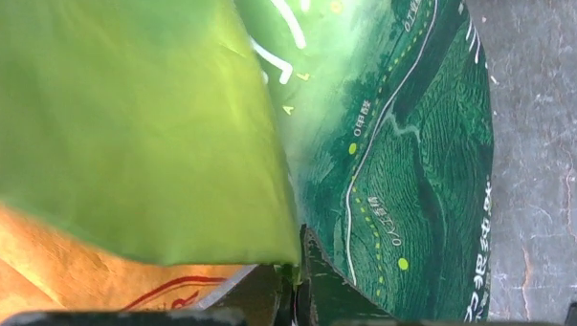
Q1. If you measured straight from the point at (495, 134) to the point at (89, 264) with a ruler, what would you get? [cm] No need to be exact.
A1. 29

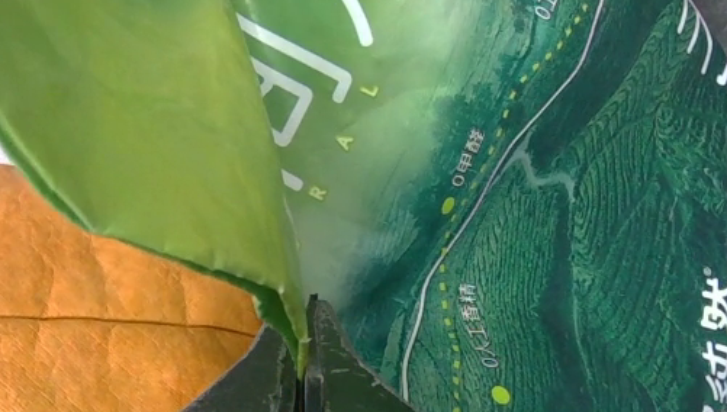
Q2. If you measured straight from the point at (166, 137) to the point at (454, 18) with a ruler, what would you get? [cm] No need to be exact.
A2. 9

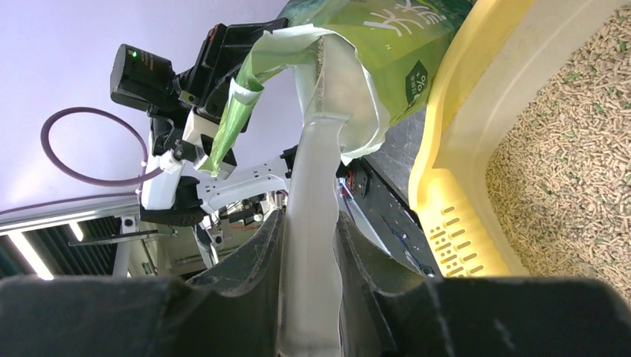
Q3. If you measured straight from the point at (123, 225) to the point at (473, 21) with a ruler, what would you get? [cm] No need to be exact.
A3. 105

